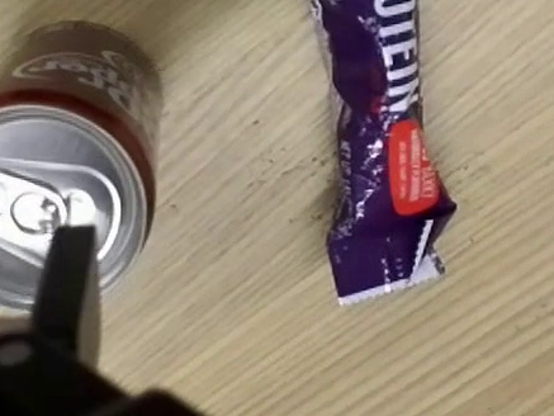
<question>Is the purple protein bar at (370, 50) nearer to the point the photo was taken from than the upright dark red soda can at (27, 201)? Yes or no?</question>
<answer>No.</answer>
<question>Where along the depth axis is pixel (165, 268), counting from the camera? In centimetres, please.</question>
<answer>34 cm.</answer>
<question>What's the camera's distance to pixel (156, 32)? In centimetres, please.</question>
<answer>31 cm.</answer>
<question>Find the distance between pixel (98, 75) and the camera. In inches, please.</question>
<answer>10 in.</answer>
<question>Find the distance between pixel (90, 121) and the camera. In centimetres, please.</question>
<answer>21 cm.</answer>
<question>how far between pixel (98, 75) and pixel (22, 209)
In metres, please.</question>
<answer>0.05 m.</answer>
